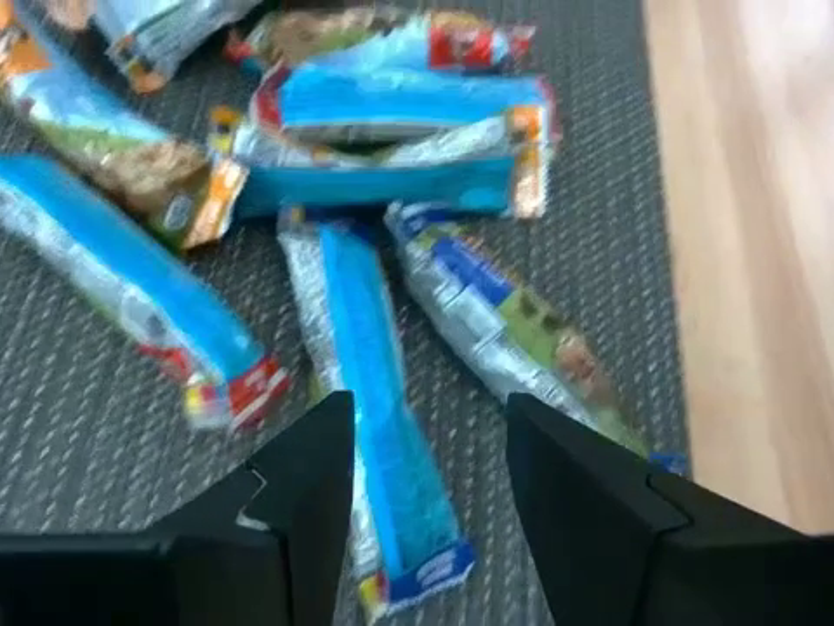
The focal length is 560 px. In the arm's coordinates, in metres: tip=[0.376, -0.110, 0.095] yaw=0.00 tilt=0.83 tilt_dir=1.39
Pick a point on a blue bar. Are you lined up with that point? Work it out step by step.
Blue bar: pixel (374, 376)
Going straight down, the gripper lands at: (374, 478)
Offset right in the image ~ 0.000 m
Offset up in the image ~ 0.031 m
Image right, in the arm's axes = (cos(yaw), sin(yaw)) = (cos(0.00), sin(0.00)) = (1.000, 0.000)
Image up, in the arm's axes = (-sin(yaw), cos(yaw)) = (0.000, 1.000)
Move = offset right * image right + offset up * image up = 0.000 * (1.000, 0.000) + 0.031 * (0.000, 1.000) = (0.000, 0.031) m
Goal = tip + move = (0.376, -0.110) + (0.000, 0.031) = (0.376, -0.079) m
Length of the move = sqrt(0.000**2 + 0.031**2) = 0.031 m
Lined up (within 0.02 m)? 0.031 >= 0.02, so no
